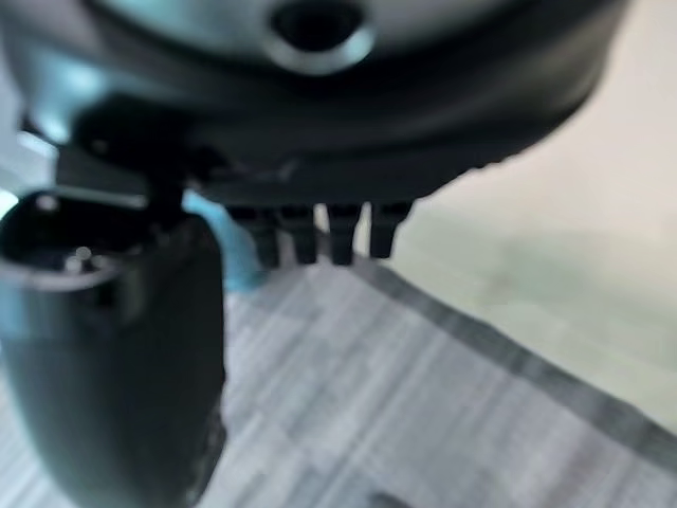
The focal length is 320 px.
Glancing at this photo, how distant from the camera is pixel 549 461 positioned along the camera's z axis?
456 mm

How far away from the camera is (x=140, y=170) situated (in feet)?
0.204

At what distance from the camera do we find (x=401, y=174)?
0.070 metres

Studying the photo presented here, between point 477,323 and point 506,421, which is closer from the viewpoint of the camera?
point 506,421

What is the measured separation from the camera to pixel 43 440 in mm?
65

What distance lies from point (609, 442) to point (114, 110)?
0.628 metres

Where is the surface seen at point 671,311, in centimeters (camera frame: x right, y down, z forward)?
(21.3, 2.9, 20.1)

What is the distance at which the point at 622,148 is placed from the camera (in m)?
0.217

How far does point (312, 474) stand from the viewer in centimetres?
56.8

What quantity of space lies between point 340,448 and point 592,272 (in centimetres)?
50.3

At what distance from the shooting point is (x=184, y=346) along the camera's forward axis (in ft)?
0.255

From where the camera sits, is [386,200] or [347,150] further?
[386,200]

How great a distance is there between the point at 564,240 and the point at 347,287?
49.2 cm

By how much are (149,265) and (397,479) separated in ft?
1.925

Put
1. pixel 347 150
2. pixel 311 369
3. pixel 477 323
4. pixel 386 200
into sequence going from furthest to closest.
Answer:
pixel 311 369 → pixel 477 323 → pixel 386 200 → pixel 347 150

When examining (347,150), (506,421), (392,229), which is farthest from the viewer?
(506,421)

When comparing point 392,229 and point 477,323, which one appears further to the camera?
point 477,323

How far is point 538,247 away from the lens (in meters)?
0.244

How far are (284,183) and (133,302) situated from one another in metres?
0.039

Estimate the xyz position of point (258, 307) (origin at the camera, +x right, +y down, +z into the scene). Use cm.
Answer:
(-18.7, 10.0, 75.4)

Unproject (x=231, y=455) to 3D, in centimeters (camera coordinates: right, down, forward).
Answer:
(-21.1, 37.7, 63.4)

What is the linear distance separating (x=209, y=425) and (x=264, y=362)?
2.072 ft

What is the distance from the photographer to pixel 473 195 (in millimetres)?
260
